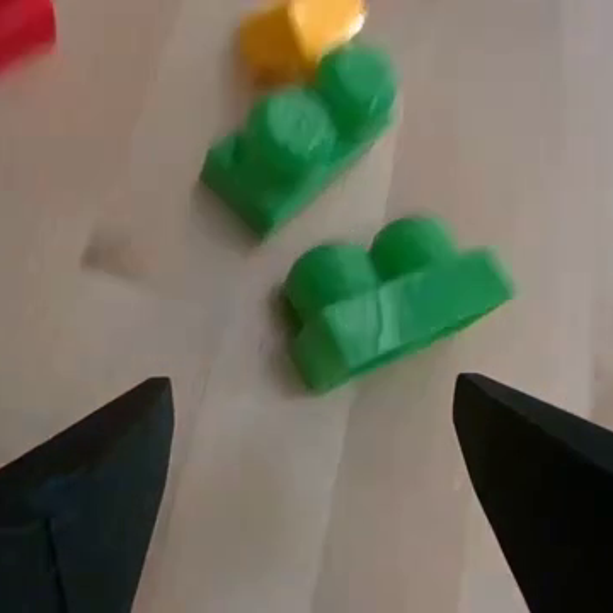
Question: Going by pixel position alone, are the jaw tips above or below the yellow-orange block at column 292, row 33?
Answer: below

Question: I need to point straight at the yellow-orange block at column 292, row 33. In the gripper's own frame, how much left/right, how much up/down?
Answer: 0.001 metres right; 0.076 metres up

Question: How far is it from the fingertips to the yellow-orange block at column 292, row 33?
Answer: around 0.127 metres

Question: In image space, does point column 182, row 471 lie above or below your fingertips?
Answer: below

